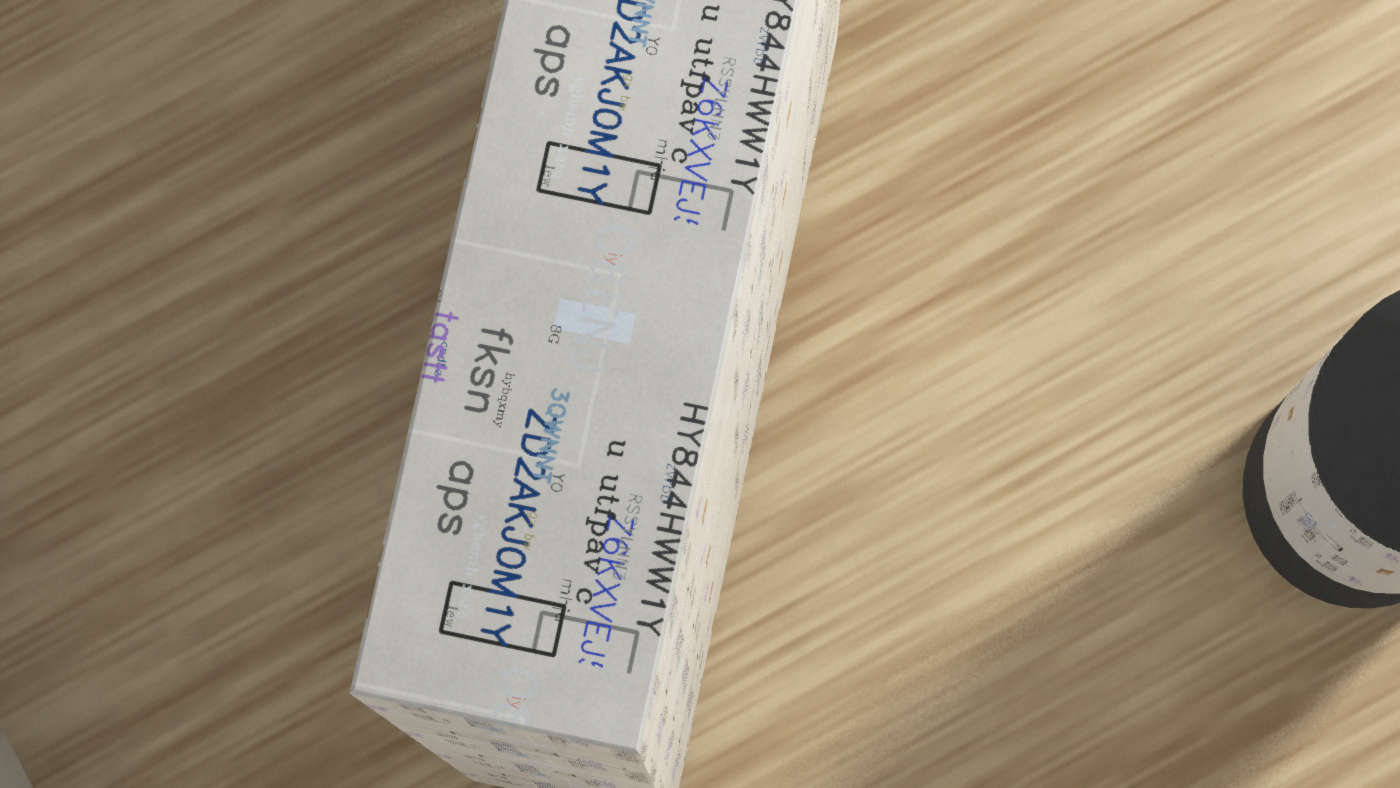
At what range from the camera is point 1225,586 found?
97.6 centimetres

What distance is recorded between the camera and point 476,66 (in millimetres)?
998

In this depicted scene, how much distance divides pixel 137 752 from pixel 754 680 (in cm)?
15.6

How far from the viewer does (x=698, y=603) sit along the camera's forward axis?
817 mm

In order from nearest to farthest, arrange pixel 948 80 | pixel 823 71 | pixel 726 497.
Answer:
pixel 726 497, pixel 823 71, pixel 948 80

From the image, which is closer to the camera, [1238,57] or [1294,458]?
[1294,458]

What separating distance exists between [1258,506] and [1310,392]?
0.090m

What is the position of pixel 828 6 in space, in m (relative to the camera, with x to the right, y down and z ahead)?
(0.029, -0.086, 0.863)

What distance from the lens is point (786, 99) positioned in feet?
2.355

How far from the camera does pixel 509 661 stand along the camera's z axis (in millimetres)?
665

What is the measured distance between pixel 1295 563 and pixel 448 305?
33.9 centimetres

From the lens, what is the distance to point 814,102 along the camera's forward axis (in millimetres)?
910

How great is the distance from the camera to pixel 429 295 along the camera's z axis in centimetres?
98.9

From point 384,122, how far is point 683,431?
1.127 feet

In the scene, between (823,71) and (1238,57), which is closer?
(823,71)

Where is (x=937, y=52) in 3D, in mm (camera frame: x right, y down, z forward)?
(61, -88, 997)

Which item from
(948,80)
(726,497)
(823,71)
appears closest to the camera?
(726,497)

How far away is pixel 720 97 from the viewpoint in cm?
67.9

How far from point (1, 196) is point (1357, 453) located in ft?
1.196

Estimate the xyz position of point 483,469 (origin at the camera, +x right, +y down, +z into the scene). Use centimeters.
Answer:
(-3.7, 1.3, 67.0)

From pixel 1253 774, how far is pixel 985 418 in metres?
0.112

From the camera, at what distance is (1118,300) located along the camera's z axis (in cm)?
98.7

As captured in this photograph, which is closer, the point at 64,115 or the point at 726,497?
the point at 726,497
